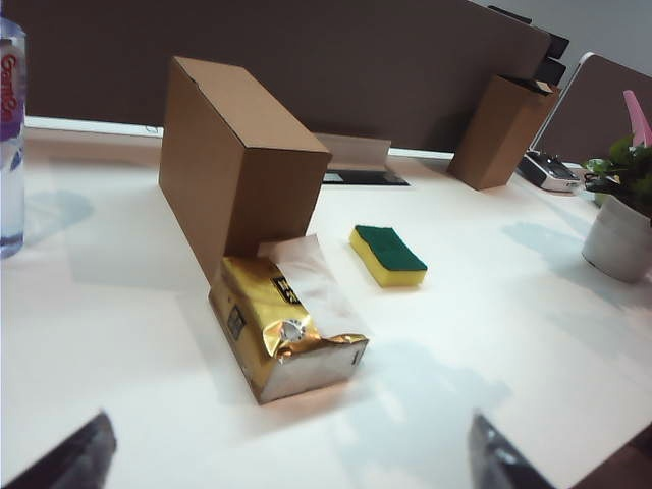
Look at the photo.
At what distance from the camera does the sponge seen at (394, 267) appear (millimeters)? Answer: 602
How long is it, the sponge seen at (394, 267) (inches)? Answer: 4.6
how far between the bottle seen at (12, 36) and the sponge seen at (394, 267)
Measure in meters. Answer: 0.449
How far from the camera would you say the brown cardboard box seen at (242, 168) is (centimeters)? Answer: 41.1
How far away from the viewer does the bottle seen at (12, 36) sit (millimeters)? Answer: 340
